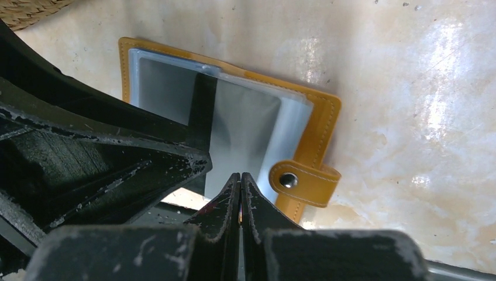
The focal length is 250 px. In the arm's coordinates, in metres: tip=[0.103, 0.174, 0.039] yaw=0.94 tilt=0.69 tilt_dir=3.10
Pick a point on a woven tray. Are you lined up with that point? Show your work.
Woven tray: at (21, 12)
Where the gripper would land if it went straight down: (252, 166)
Gap right in the image ≈ -0.165 m
Gap up in the image ≈ 0.097 m
Image right, in the arm's axes = (cos(yaw), sin(yaw)) = (cos(0.94), sin(0.94)) = (0.590, 0.808)
Image up, in the arm's axes = (-sin(yaw), cos(yaw)) = (-0.808, 0.590)
Move = gap right * image right + gap up * image up = -0.165 * (0.590, 0.808) + 0.097 * (-0.808, 0.590) = (-0.176, -0.076) m
New position = tip + move = (0.103, 0.174) + (-0.176, -0.076) = (-0.073, 0.098) m
Length of the move = sqrt((-0.176)^2 + (-0.076)^2) = 0.192 m
Lined up (within 0.02 m)? 0.192 >= 0.02, so no
